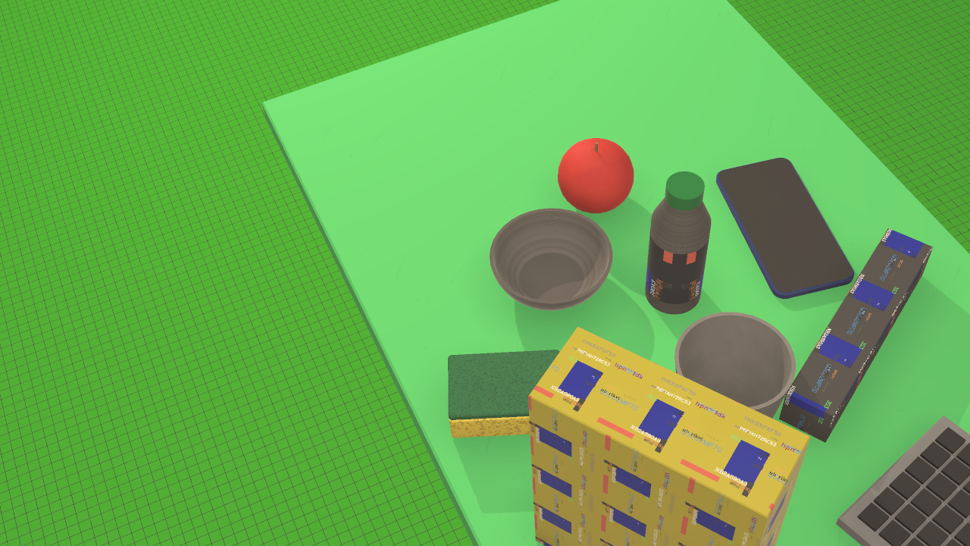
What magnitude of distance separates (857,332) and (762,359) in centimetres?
9.9

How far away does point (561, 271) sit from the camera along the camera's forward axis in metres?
1.025

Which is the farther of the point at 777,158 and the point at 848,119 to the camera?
the point at 848,119

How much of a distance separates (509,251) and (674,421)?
36.3 cm

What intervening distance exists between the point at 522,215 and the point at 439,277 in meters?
0.093

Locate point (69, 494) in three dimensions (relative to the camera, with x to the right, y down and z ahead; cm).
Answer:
(-65.2, 34.6, 180.0)

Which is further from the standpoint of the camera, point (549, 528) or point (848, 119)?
point (848, 119)

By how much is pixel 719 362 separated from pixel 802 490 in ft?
0.378

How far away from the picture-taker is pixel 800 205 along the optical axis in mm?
1051

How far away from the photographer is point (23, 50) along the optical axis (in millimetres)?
2479

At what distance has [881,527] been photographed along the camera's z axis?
2.779ft

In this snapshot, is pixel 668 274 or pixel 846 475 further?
pixel 668 274

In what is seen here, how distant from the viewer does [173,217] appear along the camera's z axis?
2151mm

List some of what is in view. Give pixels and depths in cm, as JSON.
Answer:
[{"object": "bottle", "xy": [678, 246], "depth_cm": 92.2}]

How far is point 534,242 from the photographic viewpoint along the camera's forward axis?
3.407 feet

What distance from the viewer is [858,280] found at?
95.6 centimetres

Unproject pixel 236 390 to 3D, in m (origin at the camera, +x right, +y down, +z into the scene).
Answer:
(-0.411, 0.195, 1.902)

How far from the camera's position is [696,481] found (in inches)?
26.29
